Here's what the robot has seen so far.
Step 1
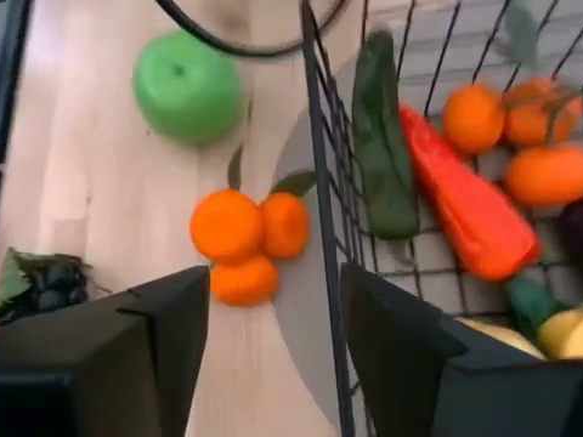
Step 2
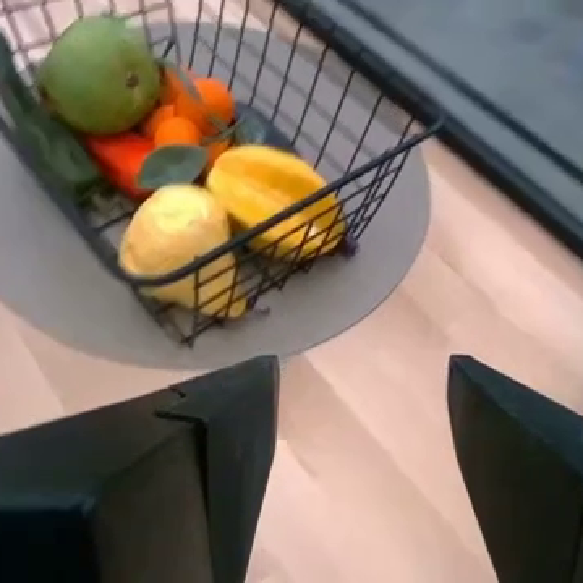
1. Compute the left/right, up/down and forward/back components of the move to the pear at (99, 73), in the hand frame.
6.0 in to the left, 2.7 in up, 11.1 in forward
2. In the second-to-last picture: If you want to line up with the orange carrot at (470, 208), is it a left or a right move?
Right
